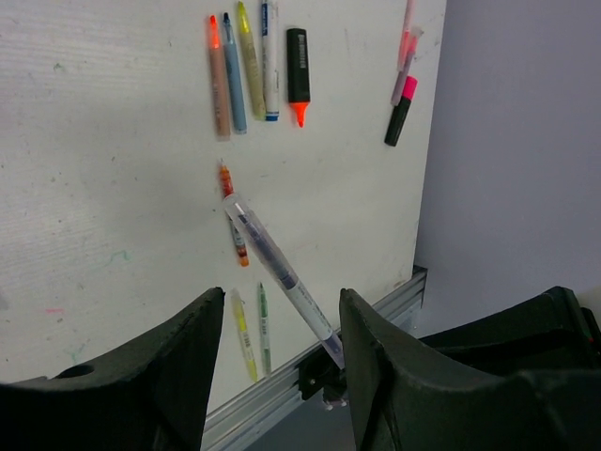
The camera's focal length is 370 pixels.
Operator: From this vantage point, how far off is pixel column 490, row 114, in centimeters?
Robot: 63.7
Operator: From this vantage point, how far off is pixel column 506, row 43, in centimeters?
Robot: 59.3
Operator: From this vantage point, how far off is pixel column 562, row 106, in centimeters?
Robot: 56.6
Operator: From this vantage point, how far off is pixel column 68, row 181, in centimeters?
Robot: 26.7
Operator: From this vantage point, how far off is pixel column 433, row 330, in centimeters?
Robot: 83.4
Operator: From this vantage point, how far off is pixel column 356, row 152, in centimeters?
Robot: 52.0
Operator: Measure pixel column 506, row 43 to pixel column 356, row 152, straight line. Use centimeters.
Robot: 33.1
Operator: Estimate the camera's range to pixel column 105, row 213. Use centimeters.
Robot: 29.2
